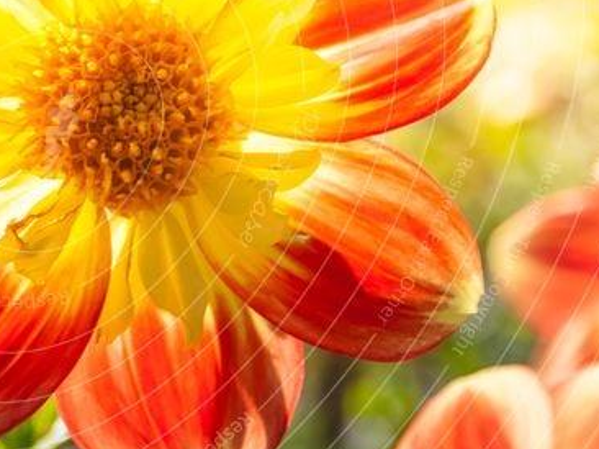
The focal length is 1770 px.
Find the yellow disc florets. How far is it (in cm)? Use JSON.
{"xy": [123, 108], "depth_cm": 21.4}
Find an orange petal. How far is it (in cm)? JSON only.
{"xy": [359, 259], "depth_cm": 22.2}
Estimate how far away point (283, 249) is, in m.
0.221
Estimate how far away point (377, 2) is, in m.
0.220
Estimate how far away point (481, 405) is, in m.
0.229
